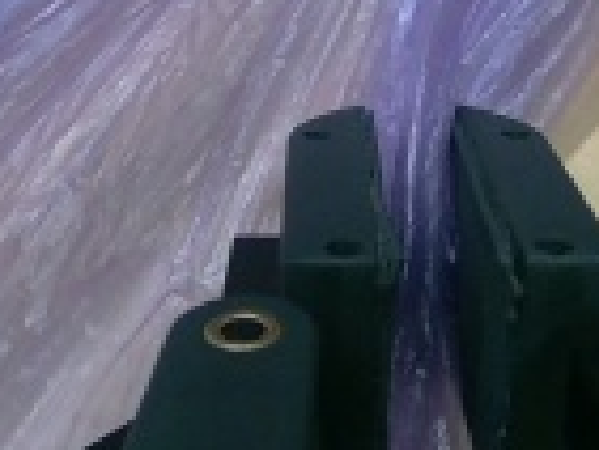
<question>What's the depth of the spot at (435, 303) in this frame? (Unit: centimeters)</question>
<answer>9.8 cm, roughly.</answer>
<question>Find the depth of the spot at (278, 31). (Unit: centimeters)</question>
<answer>Looks like 11.3 cm.</answer>
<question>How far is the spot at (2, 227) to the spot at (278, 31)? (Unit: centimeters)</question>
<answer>Around 4.0 cm.</answer>
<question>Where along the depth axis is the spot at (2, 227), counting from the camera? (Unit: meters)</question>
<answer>Its depth is about 0.105 m.</answer>
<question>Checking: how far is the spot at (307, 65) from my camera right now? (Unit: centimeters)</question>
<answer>Roughly 11.1 cm from the viewpoint.</answer>
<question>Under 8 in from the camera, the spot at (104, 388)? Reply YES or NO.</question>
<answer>YES.</answer>
